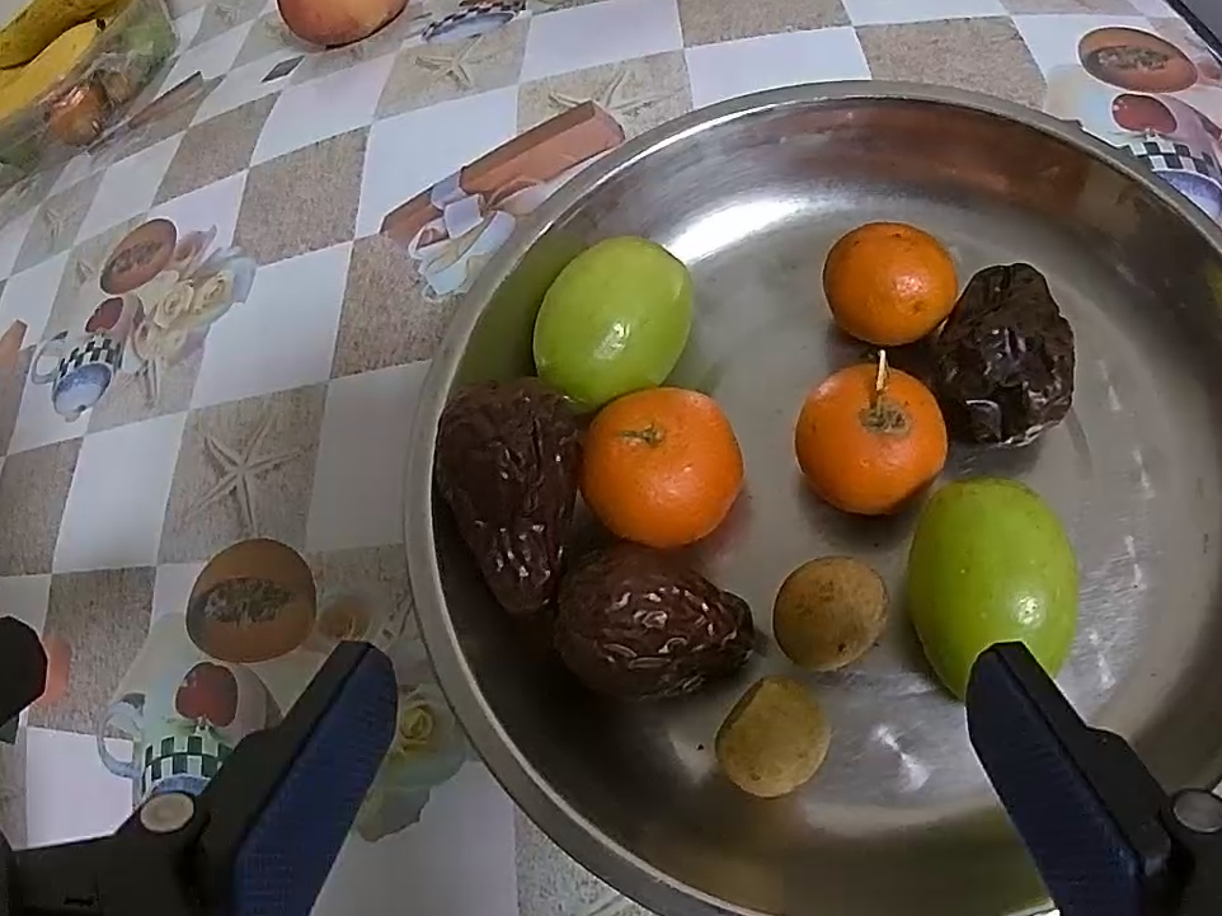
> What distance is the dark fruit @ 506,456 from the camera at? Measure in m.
~0.17 metres
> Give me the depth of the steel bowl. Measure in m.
~0.18 metres
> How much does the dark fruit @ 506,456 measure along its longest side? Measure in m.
~0.05 metres
